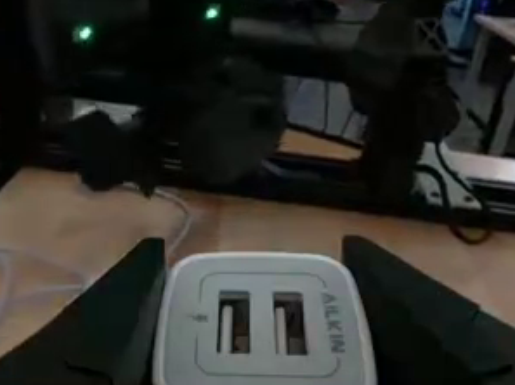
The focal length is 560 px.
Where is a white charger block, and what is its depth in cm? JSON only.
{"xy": [264, 352], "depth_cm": 7.3}
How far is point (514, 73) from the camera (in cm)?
222.7
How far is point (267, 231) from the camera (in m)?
0.47
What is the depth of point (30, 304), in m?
0.37
